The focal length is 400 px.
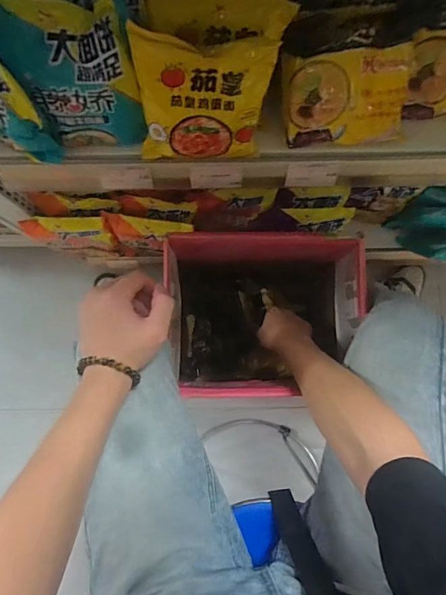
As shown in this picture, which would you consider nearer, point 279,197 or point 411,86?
point 411,86

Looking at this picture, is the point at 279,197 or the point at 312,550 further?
the point at 279,197

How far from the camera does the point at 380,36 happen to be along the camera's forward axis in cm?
43.3

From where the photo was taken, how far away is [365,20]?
43.0cm

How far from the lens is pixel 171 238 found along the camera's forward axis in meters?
0.67

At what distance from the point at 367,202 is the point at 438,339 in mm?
439

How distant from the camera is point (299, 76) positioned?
1.487 ft

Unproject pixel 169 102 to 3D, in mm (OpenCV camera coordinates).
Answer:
(-57, -209, 429)

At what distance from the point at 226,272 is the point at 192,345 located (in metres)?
0.16

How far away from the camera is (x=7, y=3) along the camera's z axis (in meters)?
0.36

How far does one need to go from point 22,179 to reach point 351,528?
1.970ft

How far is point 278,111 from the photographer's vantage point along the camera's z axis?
0.51 metres

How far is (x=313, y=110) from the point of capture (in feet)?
1.56

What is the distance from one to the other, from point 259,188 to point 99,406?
51.6cm

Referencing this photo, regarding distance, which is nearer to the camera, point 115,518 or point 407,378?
point 115,518

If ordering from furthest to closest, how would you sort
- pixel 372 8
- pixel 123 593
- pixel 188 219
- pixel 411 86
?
1. pixel 188 219
2. pixel 411 86
3. pixel 372 8
4. pixel 123 593

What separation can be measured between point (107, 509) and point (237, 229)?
555mm

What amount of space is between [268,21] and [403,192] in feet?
1.58

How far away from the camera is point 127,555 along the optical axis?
0.40 m

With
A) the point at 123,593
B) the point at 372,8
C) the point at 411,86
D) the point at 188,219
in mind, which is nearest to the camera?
the point at 123,593

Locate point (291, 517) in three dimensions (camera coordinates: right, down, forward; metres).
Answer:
(0.088, 0.281, 0.512)

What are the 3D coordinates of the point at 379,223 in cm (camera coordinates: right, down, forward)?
(35.1, -16.6, 90.1)

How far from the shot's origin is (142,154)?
0.51 meters
